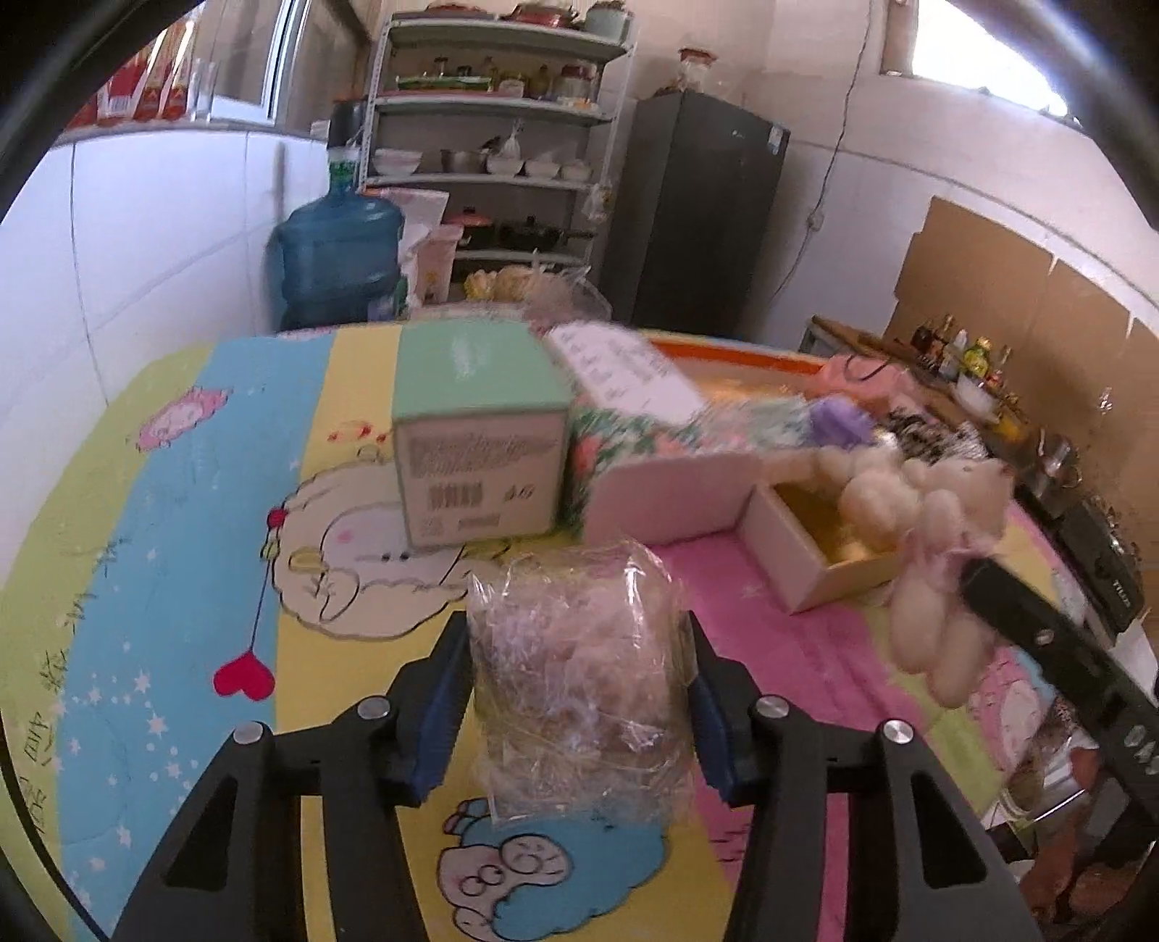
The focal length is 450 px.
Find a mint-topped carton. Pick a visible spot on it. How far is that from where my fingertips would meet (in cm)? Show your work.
Where the fingertips would meet: at (574, 622), depth ≈ 13.1 cm
Mint-topped carton: at (479, 435), depth ≈ 15.1 cm
Forward = object depth - fingertip depth = 15.1 - 13.1 = 2.0 cm
Right of the fingertips ≈ -3.3 cm
Down from the fingertips ≈ -5.9 cm
Total distance = sqrt(forward^2 + right^2 + down^2) = sqrt(2.0^2 + (-3.3)^2 + (-5.9)^2) = 7.0 cm
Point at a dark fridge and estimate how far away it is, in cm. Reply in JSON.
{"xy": [696, 218], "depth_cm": 153.9}
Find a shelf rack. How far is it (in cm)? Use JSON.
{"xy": [500, 146], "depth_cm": 136.1}
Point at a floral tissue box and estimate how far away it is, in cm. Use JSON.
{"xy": [653, 435], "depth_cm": 16.7}
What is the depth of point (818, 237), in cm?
151.8
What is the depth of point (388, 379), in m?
0.282
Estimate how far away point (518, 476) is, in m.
0.169
